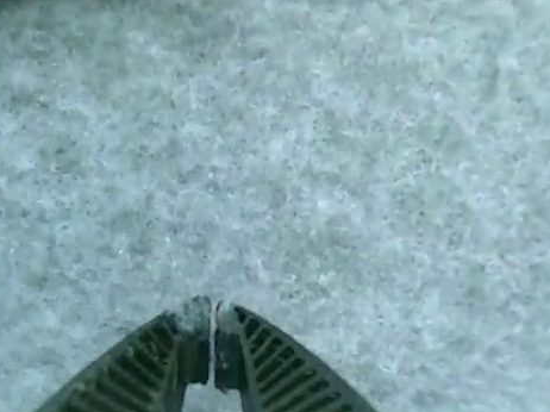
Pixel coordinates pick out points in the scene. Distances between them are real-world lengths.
the spot at 216,31 to the spot at 316,44 straight line: 1.1 inches
depth order the spot at 216,31 vs the spot at 163,367 - farther: the spot at 216,31
the spot at 316,44 distance from lens: 5.8 inches
closest between the spot at 416,305 and the spot at 180,345: the spot at 180,345
the spot at 50,87 distance from viewpoint: 5.7 inches
the spot at 492,326 z distance from camera: 5.4 inches
the spot at 163,367 to the spot at 492,326 straight line: 3.2 inches
distance between the spot at 50,87 and the spot at 416,305: 4.4 inches
